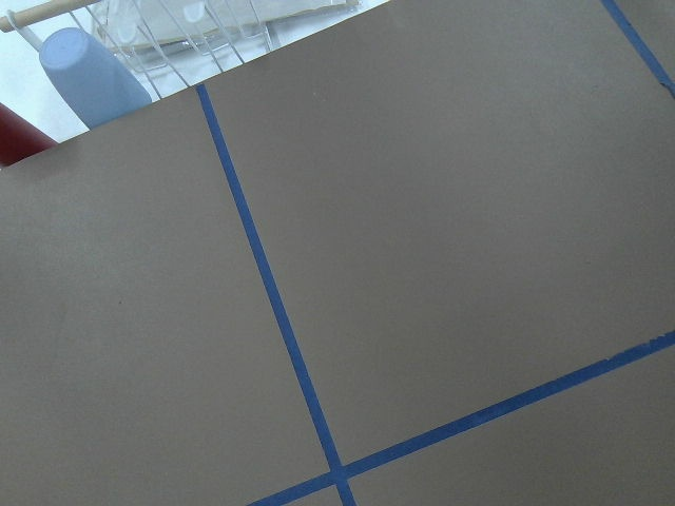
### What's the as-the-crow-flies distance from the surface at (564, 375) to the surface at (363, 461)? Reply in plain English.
Roughly 6.9 inches.

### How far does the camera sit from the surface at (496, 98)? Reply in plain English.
Roughly 18.3 inches from the viewpoint.

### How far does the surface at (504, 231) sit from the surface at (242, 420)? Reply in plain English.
The distance is about 11.0 inches.

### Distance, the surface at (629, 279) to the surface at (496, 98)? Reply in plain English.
I get 7.9 inches.

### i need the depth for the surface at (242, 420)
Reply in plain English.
The camera is 16.5 inches from the surface at (242, 420).

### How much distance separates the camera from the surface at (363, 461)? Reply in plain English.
That's 15.7 inches.

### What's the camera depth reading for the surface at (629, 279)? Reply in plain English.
It's roughly 16.0 inches from the lens.

